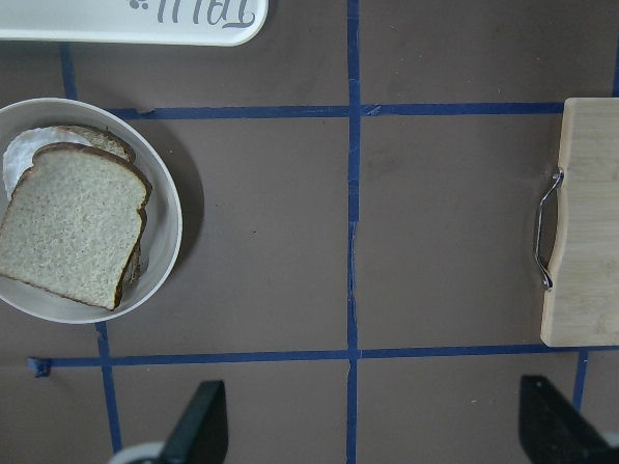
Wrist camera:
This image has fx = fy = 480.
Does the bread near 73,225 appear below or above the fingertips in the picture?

above

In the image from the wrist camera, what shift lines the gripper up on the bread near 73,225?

229 millimeters to the left, 27 millimeters up

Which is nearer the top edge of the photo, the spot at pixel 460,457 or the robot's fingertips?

the robot's fingertips

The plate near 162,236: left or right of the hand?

left

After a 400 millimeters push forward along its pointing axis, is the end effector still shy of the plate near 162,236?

no

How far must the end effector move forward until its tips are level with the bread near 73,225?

approximately 242 millimeters

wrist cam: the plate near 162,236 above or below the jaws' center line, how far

13 millimeters up

